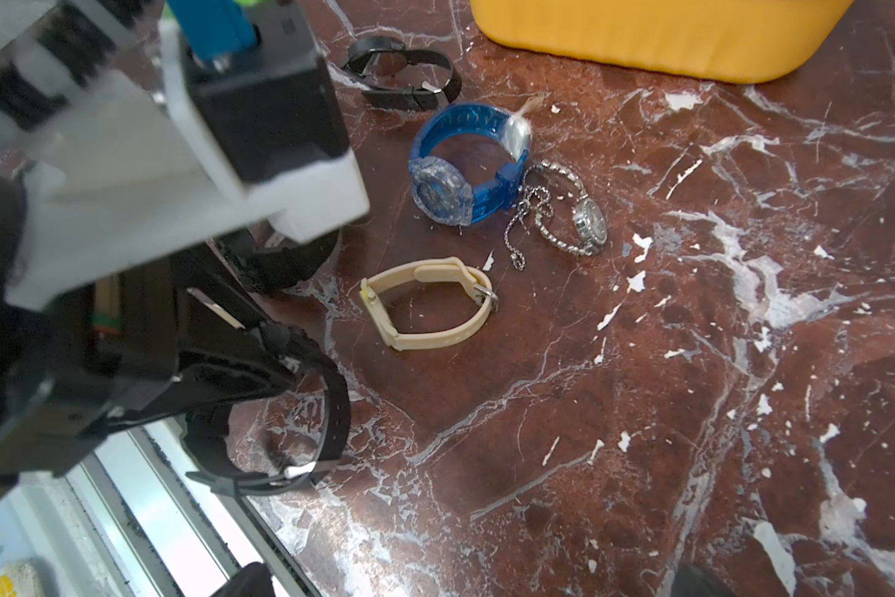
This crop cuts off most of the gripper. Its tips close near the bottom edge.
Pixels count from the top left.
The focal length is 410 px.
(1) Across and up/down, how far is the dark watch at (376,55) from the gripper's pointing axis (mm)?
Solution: 65 millimetres to the left, 131 millimetres up
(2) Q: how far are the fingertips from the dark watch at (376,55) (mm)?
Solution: 302 millimetres
